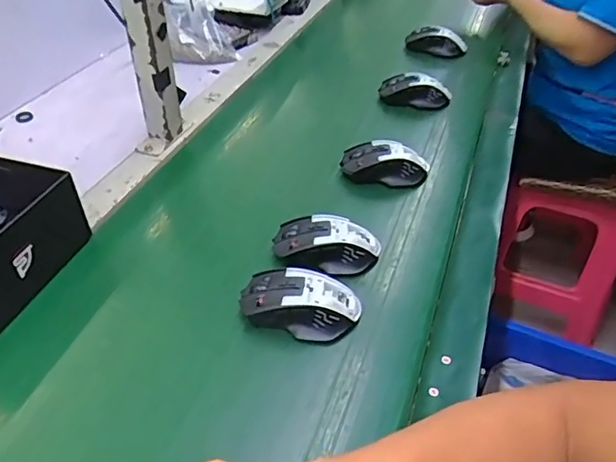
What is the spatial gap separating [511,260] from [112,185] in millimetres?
1291

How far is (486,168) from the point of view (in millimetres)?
746

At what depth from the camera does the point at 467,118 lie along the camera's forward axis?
83.9 cm

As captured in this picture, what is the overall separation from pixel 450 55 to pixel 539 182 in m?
0.360

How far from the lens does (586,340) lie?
1362mm

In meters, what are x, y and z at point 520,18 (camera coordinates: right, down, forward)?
(0.438, -0.436, 1.088)

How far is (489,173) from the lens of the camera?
2.420 ft

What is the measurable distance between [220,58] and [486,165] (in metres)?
0.513

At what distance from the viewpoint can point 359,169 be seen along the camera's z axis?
0.686m

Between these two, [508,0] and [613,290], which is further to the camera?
[613,290]

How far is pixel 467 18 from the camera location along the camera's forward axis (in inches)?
48.95

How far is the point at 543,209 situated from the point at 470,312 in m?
0.826

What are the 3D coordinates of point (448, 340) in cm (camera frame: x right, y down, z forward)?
(13.5, 10.6, 50.9)

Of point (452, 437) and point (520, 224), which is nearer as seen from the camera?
point (452, 437)

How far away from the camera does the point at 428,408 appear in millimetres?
459

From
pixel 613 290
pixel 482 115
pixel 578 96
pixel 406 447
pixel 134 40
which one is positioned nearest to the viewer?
pixel 406 447

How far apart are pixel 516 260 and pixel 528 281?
331 mm

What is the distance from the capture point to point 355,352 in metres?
0.501

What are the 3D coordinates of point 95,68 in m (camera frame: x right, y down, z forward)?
(-0.377, -0.288, 0.940)

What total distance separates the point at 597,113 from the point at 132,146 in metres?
0.901

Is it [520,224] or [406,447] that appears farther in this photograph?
[520,224]

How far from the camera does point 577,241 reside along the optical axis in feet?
5.154

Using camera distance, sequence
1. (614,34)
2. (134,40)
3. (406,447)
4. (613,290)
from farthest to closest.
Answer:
1. (613,290)
2. (614,34)
3. (134,40)
4. (406,447)
